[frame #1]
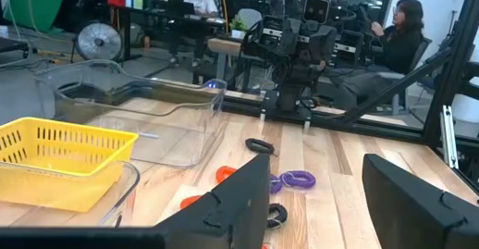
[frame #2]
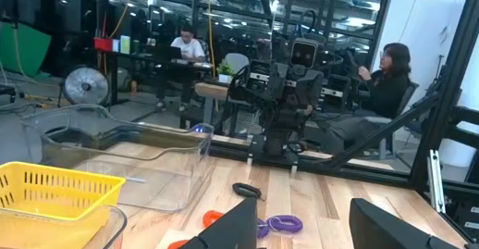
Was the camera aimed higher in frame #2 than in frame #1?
yes

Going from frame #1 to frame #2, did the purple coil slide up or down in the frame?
down

